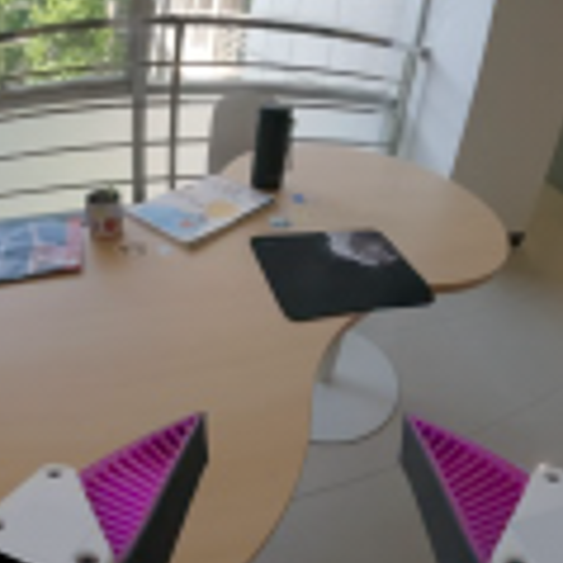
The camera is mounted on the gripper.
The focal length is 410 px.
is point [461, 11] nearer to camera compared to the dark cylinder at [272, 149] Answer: nope
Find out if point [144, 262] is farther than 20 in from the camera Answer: yep
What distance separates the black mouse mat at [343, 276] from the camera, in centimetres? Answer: About 74.8 cm.
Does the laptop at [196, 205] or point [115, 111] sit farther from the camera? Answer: point [115, 111]
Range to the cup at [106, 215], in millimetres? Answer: 713 mm or so.
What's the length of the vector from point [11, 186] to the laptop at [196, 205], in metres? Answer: Just about 1.568 m.
